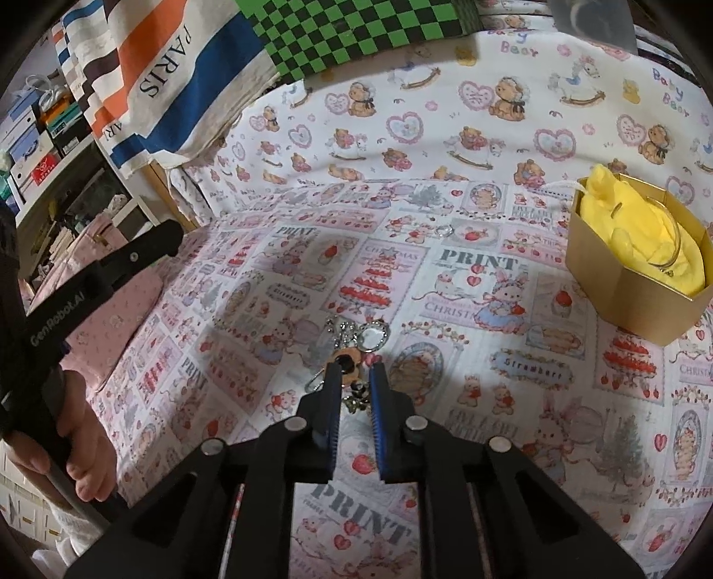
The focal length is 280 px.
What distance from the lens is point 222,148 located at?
35.6 centimetres

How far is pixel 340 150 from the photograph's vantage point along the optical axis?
10.45 inches

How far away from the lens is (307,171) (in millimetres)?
323

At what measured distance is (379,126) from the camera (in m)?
0.22

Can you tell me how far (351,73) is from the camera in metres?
0.18

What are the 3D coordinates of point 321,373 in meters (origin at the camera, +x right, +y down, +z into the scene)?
(-0.020, 0.043, 0.157)

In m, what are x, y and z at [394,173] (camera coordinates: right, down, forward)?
(0.043, -0.136, 0.269)

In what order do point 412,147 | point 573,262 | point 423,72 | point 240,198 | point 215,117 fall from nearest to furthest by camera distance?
point 573,262 < point 423,72 < point 412,147 < point 215,117 < point 240,198

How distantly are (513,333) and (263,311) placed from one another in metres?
0.17

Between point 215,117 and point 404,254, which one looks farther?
point 215,117

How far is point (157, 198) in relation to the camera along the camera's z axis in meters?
1.09

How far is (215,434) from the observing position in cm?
15.3

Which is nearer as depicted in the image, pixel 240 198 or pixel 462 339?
pixel 462 339

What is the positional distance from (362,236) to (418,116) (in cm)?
12.0

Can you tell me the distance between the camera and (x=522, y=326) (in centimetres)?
12.7

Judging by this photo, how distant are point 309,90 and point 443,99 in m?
0.14

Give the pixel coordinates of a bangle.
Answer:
(669, 243)

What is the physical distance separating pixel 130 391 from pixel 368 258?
30.2 cm
